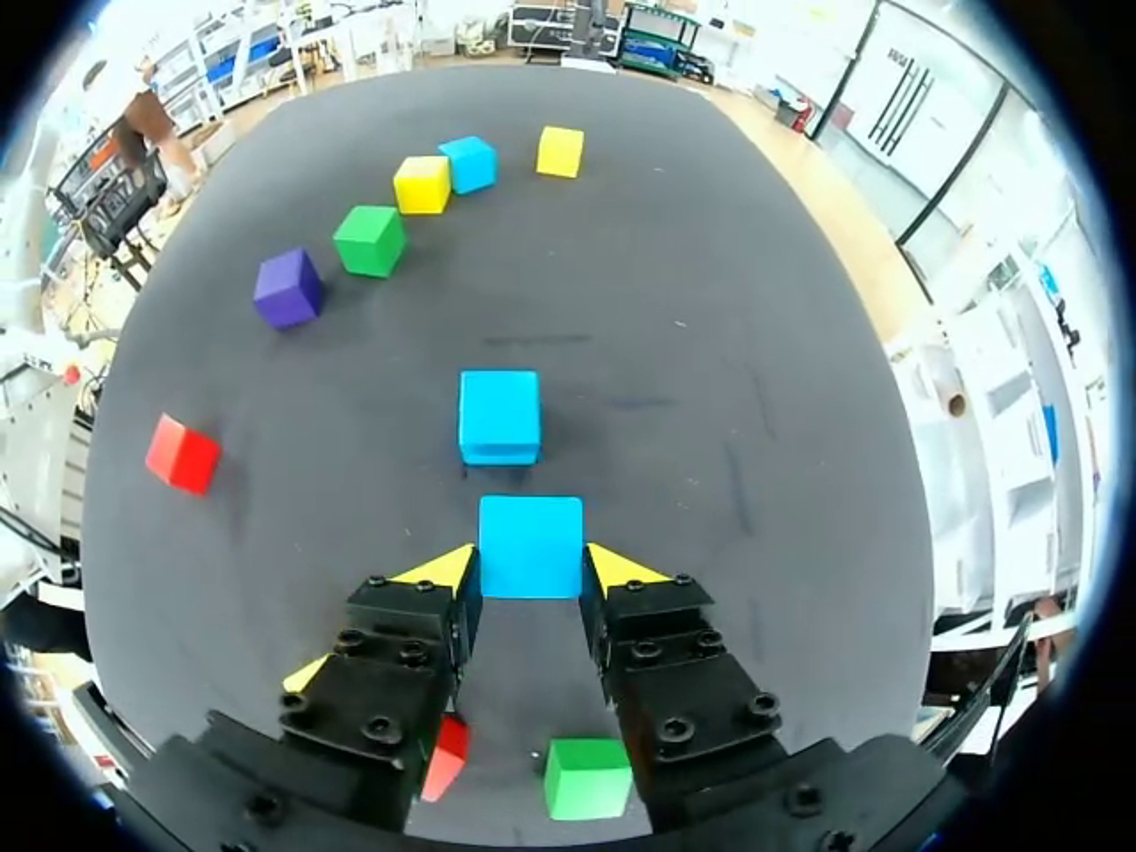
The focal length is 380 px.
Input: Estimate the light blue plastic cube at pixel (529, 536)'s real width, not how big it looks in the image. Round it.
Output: 3 cm
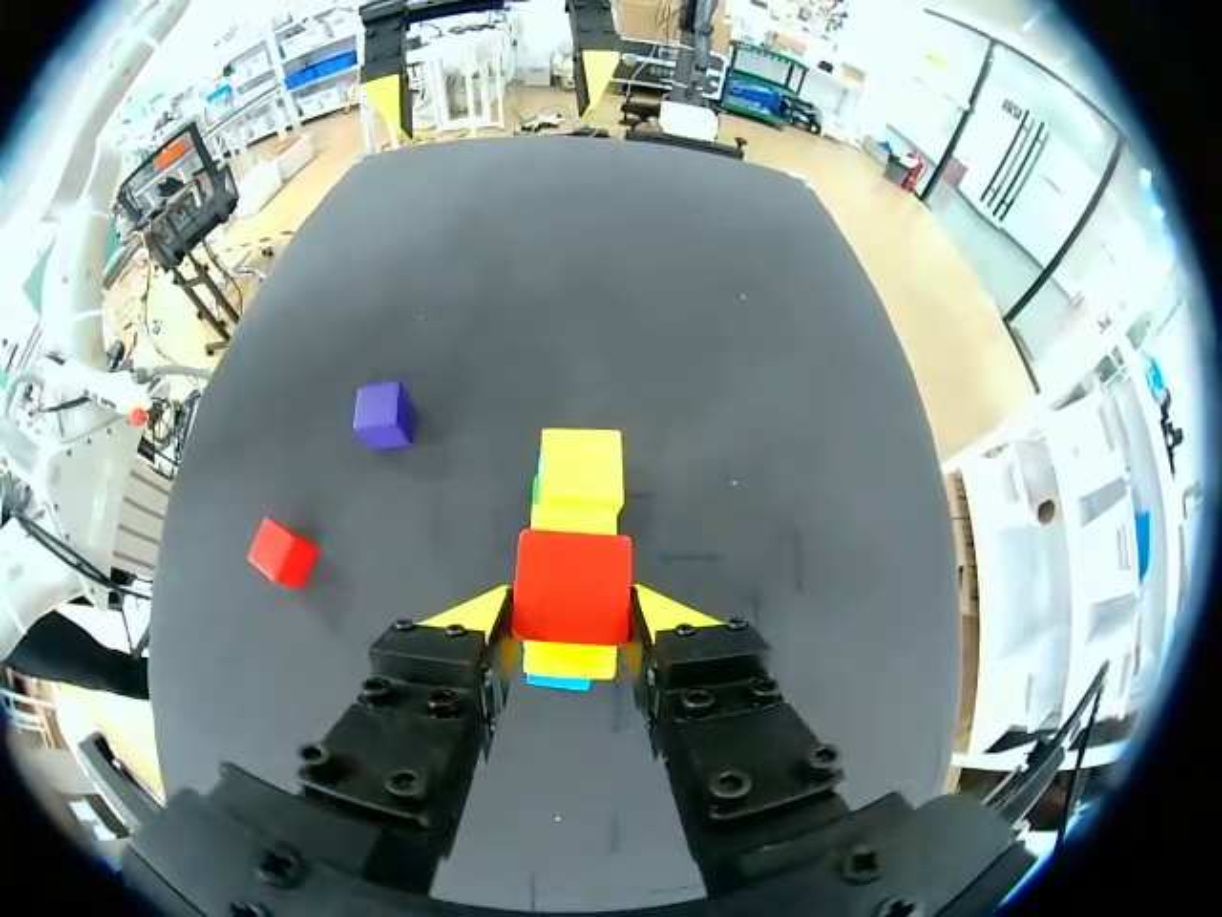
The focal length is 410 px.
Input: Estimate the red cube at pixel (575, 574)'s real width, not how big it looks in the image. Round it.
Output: 3 cm
